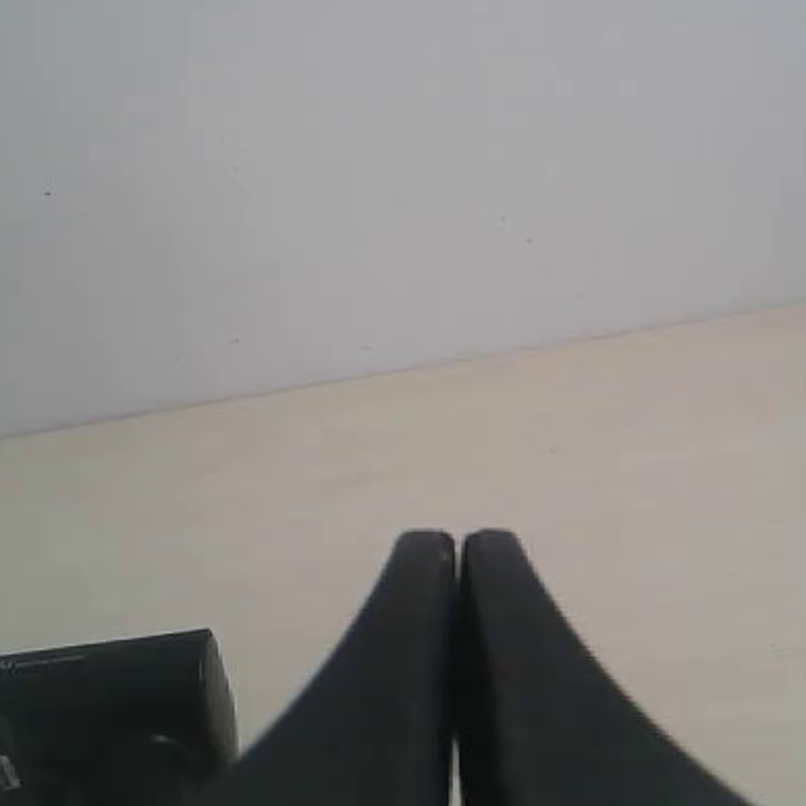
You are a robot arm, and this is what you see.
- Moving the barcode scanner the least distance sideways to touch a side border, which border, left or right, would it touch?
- left
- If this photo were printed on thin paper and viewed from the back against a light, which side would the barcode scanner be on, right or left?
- right
